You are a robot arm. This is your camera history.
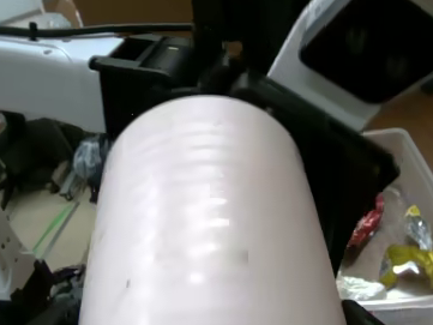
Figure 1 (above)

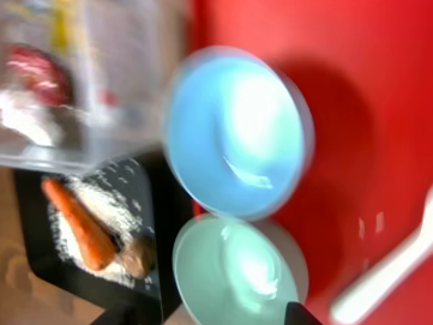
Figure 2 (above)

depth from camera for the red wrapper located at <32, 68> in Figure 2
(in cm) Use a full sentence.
Seen from the camera, the red wrapper located at <32, 68> in Figure 2 lies at a depth of 45.6 cm.
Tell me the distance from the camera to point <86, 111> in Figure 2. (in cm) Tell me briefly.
The depth of point <86, 111> in Figure 2 is 29.4 cm.
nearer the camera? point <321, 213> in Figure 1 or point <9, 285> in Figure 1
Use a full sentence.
Of point <321, 213> in Figure 1 and point <9, 285> in Figure 1, the shallower in depth is point <321, 213> in Figure 1.
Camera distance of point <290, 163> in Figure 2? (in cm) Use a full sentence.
From the lens, point <290, 163> in Figure 2 is about 29.1 cm away.
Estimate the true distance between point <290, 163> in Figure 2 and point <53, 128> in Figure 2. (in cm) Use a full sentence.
The direct distance between point <290, 163> in Figure 2 and point <53, 128> in Figure 2 works out to 29.4 cm.
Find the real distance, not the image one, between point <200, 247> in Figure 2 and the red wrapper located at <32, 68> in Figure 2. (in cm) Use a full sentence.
The real-world distance between point <200, 247> in Figure 2 and the red wrapper located at <32, 68> in Figure 2 is approximately 29.8 cm.
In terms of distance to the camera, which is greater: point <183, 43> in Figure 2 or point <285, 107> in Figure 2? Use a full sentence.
Of the two, point <183, 43> in Figure 2 and point <285, 107> in Figure 2, the farther is point <183, 43> in Figure 2.
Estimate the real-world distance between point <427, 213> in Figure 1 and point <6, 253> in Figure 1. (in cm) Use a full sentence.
Point <427, 213> in Figure 1 and point <6, 253> in Figure 1 sit about 52.3 cm from each other.
